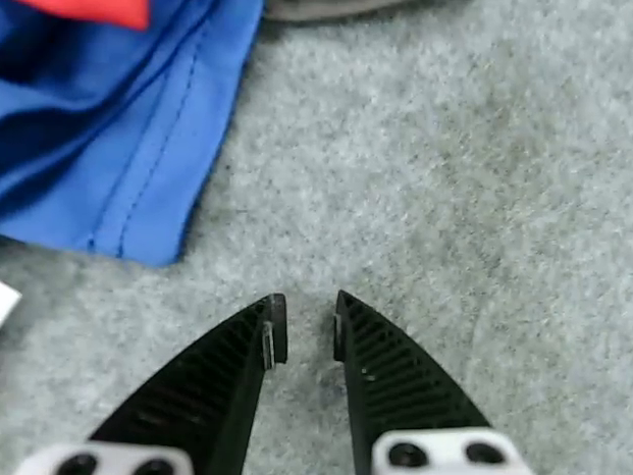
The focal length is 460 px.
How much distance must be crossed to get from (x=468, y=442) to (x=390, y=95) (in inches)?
3.27

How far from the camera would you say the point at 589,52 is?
13.3cm

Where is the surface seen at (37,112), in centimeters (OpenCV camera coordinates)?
(-5.4, -2.4, 8.8)

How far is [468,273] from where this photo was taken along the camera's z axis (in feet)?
0.45

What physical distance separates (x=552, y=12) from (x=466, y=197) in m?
0.06

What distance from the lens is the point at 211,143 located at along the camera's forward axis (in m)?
0.11

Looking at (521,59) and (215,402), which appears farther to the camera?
(521,59)

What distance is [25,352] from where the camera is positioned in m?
0.11

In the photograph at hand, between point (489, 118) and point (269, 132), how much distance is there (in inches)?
2.41

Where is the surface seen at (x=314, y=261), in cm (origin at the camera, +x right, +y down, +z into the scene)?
(-0.1, 0.6, 12.4)

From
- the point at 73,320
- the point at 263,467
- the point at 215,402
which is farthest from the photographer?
the point at 263,467

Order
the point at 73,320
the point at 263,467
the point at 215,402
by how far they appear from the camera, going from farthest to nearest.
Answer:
the point at 263,467 → the point at 73,320 → the point at 215,402

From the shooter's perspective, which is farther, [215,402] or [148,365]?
[148,365]

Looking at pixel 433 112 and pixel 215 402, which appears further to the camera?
pixel 433 112

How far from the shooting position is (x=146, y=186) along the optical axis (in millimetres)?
101

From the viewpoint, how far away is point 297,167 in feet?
0.39

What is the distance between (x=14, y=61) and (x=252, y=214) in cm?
6.0

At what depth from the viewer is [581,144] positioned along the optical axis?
0.451 feet

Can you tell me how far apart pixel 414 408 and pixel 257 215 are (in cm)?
5.9

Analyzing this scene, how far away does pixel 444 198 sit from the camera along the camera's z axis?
13.0 centimetres

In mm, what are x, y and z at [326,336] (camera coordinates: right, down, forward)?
(3, 28, 130)

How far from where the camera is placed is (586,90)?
13.5 centimetres

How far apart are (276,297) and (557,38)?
0.342 feet
